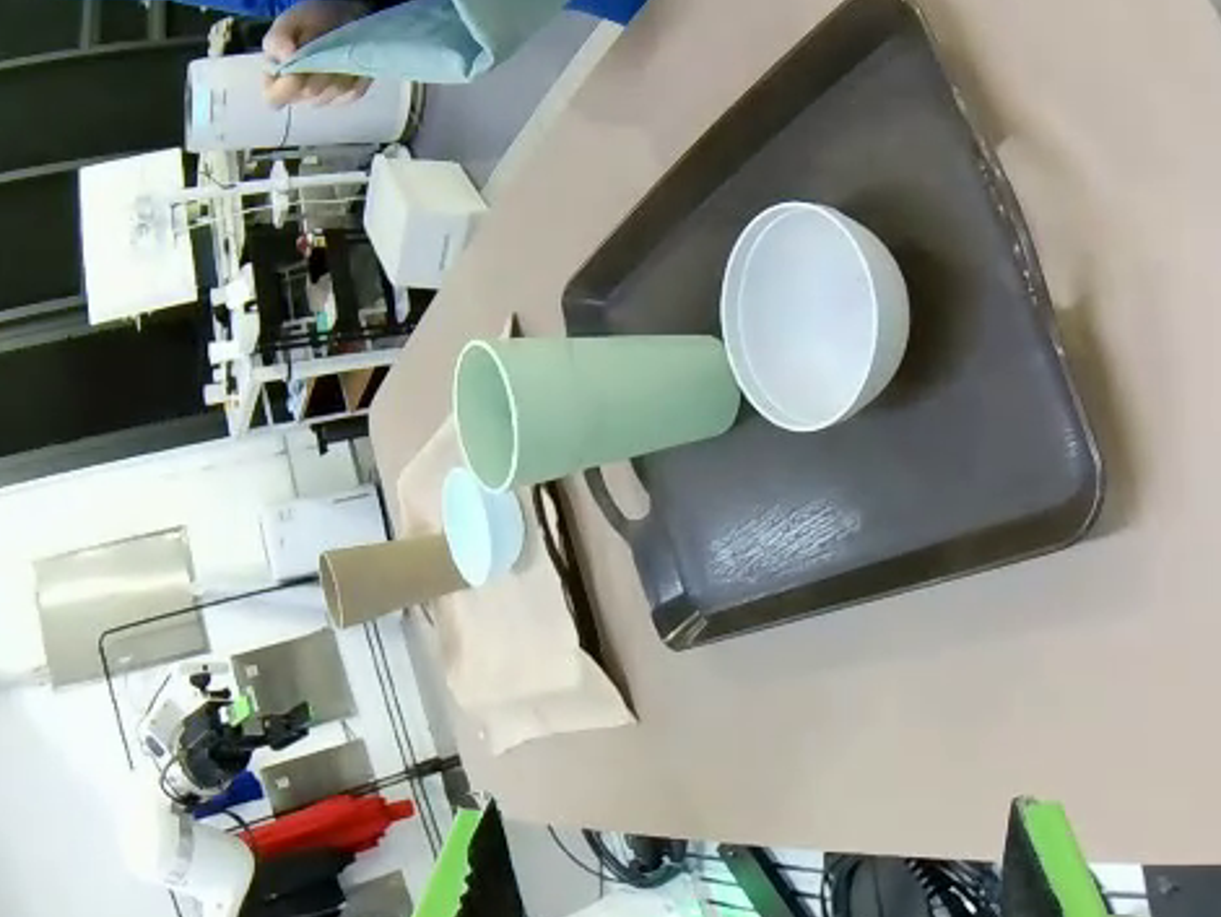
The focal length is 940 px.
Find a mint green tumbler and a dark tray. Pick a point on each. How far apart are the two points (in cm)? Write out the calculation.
Mint green tumbler: pixel (552, 406), depth ~ 48.5 cm
Dark tray: pixel (967, 471), depth ~ 45.7 cm
Offset across the image ~ 21.5 cm
Depth offset = 48.5 - 45.7 = 2.8 cm
Distance = sqrt(offset across the image**2 + depth offset**2) = sqrt(21.5**2 + 2.8**2) = 21.7 cm
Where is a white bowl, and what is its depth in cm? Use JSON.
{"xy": [817, 307], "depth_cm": 49.7}
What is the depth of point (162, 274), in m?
2.76
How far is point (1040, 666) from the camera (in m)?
0.46
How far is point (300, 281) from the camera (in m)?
3.02
